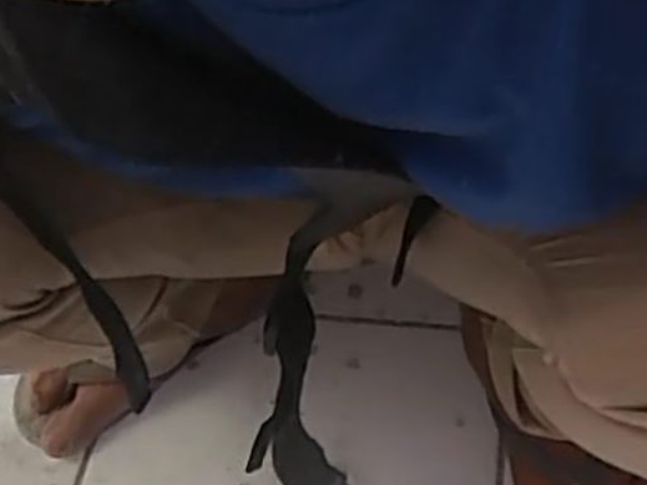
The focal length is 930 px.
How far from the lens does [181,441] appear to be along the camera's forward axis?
2.211ft

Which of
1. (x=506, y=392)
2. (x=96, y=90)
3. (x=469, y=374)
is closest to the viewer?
(x=96, y=90)

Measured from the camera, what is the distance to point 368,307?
72.7 centimetres

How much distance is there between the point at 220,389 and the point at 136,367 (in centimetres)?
28.7

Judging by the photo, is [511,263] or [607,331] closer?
[607,331]

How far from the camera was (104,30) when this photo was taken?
0.248 meters

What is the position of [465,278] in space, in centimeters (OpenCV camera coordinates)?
(6.5, 1.7, 42.4)

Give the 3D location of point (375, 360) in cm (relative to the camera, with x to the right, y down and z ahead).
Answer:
(4.0, 9.0, 69.7)

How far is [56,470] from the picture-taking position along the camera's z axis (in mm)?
667

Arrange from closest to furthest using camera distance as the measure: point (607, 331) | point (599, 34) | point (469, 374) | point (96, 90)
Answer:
point (599, 34) → point (96, 90) → point (607, 331) → point (469, 374)

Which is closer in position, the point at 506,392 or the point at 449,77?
the point at 449,77

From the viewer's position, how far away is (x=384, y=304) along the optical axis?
28.27 inches

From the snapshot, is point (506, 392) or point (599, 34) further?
point (506, 392)

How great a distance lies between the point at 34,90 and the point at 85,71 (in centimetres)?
1.9

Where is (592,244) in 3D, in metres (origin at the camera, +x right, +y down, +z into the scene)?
(0.093, 0.001, 0.318)

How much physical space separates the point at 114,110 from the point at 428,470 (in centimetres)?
44.8

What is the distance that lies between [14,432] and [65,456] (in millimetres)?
53

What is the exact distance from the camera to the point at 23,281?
38.5cm

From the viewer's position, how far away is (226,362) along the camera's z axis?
710 millimetres

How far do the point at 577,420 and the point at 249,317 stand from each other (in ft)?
1.262

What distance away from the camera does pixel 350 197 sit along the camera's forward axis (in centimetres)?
37.2

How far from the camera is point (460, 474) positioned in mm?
637

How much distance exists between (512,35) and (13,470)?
557mm
